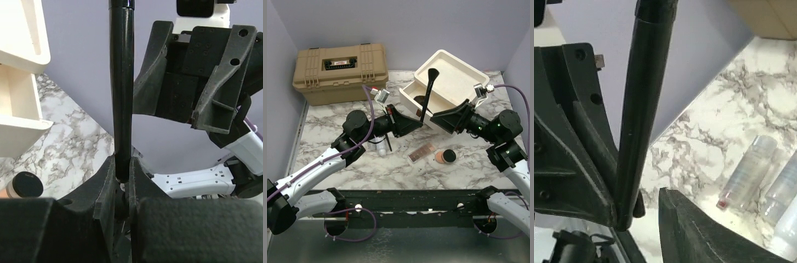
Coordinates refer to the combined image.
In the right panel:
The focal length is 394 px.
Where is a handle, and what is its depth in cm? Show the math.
Position in the image: (646, 54)
Edge pixels: (629, 62), (665, 69)
Apparent size = √((665 - 629)² + (69 - 62)²) = 37 px
True size ≈ 1.4 cm
Distance from the camera = focal length × true size / apparent size = 394 × 1.4 / 37 = 14.9 cm
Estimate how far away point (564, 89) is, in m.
0.24
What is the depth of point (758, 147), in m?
0.58
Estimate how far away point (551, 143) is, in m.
0.23
